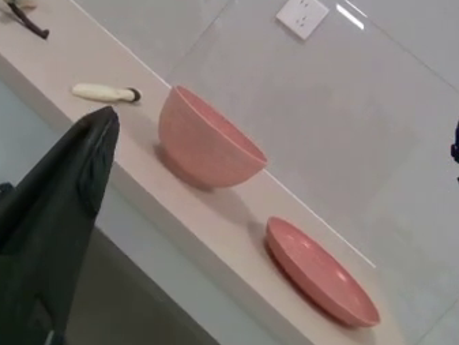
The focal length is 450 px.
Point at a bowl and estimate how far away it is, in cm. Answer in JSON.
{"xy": [209, 146], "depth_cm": 45.4}
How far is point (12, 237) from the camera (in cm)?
7.9
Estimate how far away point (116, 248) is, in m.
0.397
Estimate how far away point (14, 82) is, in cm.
41.1
